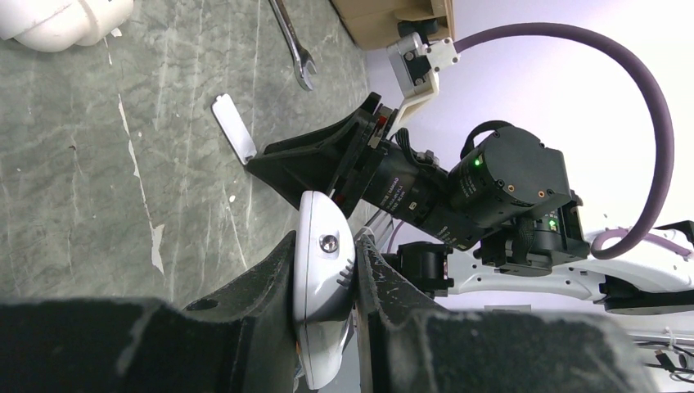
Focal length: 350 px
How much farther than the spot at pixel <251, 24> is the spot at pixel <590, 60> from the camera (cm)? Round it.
29 centimeters
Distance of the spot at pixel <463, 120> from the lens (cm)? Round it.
73 centimeters
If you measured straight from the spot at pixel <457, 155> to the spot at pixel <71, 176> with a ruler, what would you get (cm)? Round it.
68 centimeters
